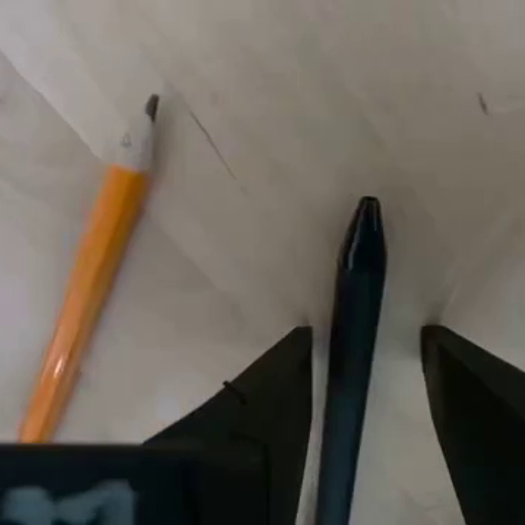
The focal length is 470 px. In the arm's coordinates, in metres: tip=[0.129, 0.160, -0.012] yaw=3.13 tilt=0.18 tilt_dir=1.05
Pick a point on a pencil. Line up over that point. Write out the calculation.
Pencil: pixel (117, 208)
Going straight down, the gripper lands at: (368, 343)
Error right in the image ≈ -0.051 m
Error up in the image ≈ 0.032 m
Image right, in the arm's axes = (cos(yaw), sin(yaw)) = (cos(3.13), sin(3.13)) = (-1.000, 0.012)
Image up, in the arm's axes = (-sin(yaw), cos(yaw)) = (-0.012, -1.000)
Move = error right × image right + error up × image up = -0.051 × (-1.000, 0.012) + 0.032 × (-0.012, -1.000) = (0.051, -0.033) m
New position = tip + move = (0.129, 0.160) + (0.051, -0.033) = (0.180, 0.127) m
Length of the move = √(0.051² + (-0.033)²) = 0.061 m
Already lined up (within 0.02 m)? 0.061 ≥ 0.02, so no
